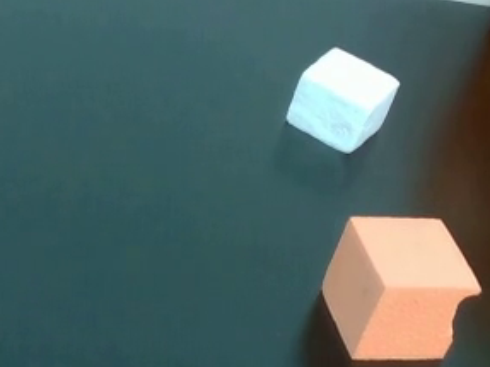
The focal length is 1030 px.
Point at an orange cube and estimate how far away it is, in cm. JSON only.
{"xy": [400, 287], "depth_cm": 34.7}
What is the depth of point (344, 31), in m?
0.563
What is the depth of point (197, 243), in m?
0.404
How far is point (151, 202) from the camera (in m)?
0.419
